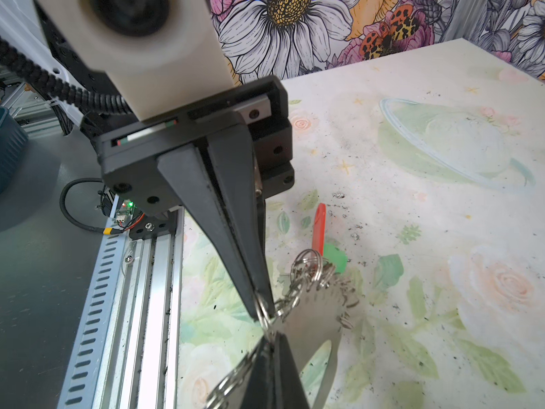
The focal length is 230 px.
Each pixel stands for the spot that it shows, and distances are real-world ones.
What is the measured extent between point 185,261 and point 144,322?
84mm

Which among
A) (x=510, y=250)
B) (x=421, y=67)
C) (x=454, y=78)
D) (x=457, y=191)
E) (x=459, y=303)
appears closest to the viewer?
(x=459, y=303)

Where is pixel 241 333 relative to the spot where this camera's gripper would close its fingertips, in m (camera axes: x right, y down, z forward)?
(-0.035, 0.084, 0.166)

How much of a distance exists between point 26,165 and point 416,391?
773mm

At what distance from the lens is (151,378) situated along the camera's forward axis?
0.24 m

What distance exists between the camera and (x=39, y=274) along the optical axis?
33.8 centimetres

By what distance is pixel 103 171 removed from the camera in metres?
0.10

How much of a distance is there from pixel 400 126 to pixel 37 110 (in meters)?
0.90

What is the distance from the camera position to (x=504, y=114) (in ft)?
1.36

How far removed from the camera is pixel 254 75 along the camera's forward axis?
2.005ft

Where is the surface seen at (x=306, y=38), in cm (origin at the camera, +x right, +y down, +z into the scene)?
(8.3, -37.8, 57.9)

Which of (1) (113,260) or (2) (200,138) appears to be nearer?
(2) (200,138)

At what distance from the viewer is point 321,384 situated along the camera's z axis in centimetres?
21.5

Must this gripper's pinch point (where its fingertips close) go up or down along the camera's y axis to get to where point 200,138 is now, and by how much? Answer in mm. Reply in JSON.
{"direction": "up", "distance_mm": 84}

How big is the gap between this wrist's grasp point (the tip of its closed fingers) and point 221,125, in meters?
0.10

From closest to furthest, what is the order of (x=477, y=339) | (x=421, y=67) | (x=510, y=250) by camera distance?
(x=477, y=339)
(x=510, y=250)
(x=421, y=67)

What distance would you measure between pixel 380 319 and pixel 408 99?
420mm

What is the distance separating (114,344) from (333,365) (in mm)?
256

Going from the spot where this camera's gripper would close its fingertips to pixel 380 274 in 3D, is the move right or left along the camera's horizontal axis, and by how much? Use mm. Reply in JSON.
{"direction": "right", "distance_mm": 132}

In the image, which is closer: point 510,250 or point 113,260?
point 510,250

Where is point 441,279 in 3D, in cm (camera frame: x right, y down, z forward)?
(19.8, 8.3, 26.4)

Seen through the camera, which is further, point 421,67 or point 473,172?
point 421,67

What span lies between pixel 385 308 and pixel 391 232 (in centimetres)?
9.7

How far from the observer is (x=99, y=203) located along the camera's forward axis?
411 millimetres

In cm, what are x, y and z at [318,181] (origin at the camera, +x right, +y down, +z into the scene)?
(7.4, -3.3, 37.5)

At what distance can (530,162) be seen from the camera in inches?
13.69

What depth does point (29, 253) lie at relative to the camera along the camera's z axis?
364 millimetres
